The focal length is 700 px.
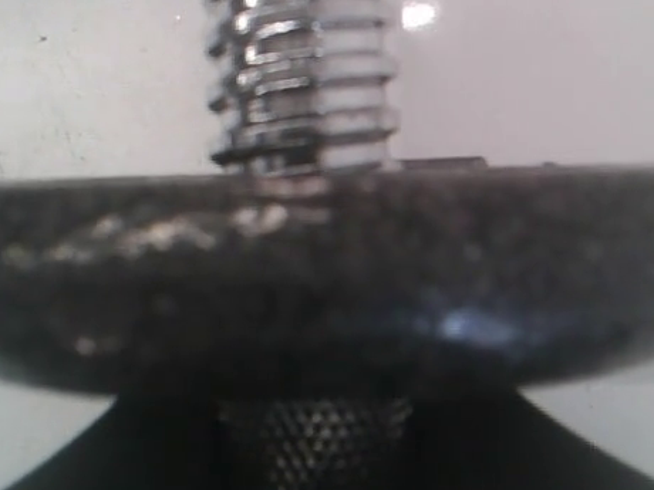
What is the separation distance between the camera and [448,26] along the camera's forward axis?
7.52 inches

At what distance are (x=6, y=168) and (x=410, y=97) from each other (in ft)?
0.346

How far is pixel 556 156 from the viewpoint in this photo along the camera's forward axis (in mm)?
183

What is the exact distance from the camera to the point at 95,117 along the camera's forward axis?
0.583ft

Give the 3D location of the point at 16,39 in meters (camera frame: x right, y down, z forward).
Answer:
(-0.083, -0.055, 0.181)

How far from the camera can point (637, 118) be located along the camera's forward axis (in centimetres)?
18.8

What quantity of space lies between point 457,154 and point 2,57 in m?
0.122

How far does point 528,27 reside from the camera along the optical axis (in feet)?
0.632

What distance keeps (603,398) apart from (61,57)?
0.522 feet

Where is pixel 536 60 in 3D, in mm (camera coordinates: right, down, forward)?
(57, -50, 190)

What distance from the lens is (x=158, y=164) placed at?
0.575 feet

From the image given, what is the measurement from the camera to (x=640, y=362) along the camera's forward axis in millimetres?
168

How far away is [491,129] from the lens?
184 millimetres

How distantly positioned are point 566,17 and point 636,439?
0.363 ft

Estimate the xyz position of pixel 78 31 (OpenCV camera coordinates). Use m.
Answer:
(-0.067, -0.057, 0.183)

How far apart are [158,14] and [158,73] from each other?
18mm

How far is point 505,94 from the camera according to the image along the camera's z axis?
0.614 ft
